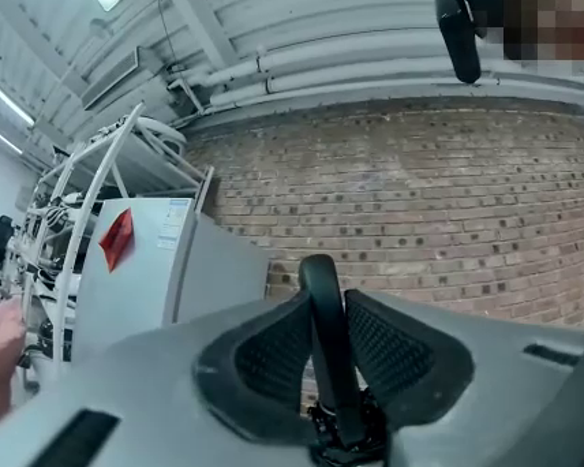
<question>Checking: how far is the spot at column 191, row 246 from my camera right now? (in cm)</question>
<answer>54.2</answer>
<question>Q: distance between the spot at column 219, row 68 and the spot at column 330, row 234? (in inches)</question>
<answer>56.0</answer>
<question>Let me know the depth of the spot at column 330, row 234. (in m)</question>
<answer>0.998</answer>
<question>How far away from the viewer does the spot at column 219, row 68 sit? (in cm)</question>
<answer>119.5</answer>
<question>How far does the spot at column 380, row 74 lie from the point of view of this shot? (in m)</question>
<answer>0.908</answer>
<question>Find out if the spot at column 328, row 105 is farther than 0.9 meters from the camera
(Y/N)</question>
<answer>Y.</answer>
